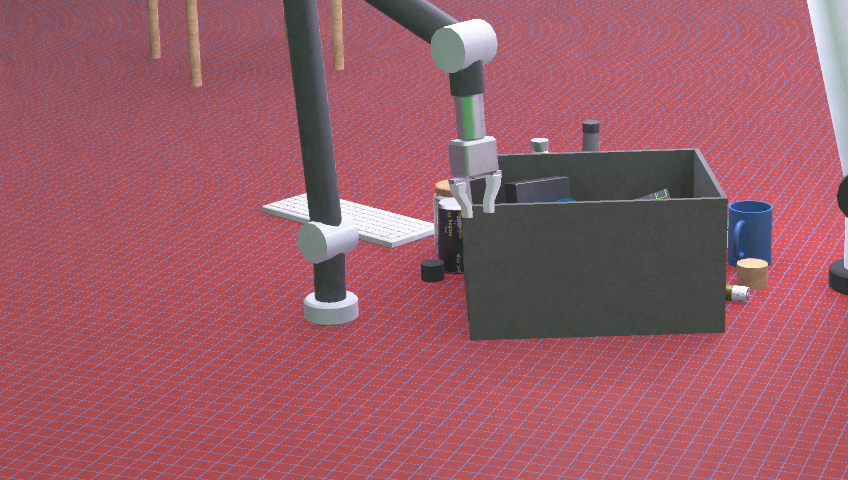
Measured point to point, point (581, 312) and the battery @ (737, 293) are 1.0 feet apart.
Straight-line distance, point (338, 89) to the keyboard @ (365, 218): 3.8 feet.
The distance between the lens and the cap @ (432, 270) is 10.7 feet.
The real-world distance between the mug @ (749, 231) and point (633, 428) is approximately 2.4 feet.
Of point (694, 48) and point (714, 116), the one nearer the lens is point (714, 116).
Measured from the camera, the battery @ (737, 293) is 10.2 feet away.
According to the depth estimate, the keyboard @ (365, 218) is 11.7 feet from the camera.
